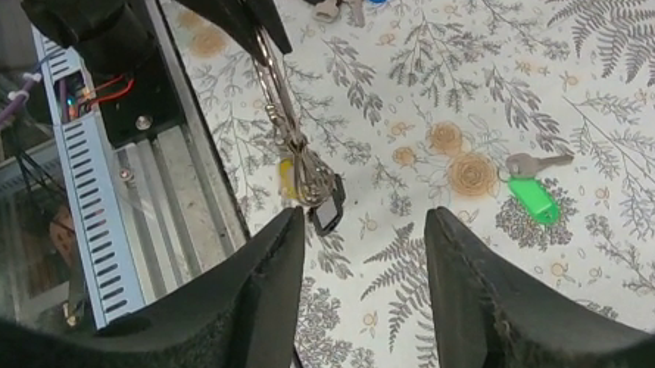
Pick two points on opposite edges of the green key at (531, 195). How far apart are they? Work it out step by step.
Real size ≈ 4.5 cm
Edge pixels: (516, 178), (555, 222)
Size in pixels = √((555 - 516)² + (222 - 178)²) = 59 px
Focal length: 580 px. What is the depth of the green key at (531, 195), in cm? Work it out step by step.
Depth = focal length × real size / size in pixels = 580 × 4.5 / 59 = 44.2 cm
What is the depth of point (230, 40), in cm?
56.5
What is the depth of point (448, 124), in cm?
49.3
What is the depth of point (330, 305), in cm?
43.0
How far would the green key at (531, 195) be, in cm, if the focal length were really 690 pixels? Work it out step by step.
Depth = focal length × real size / size in pixels = 690 × 4.5 / 59 = 52.6 cm
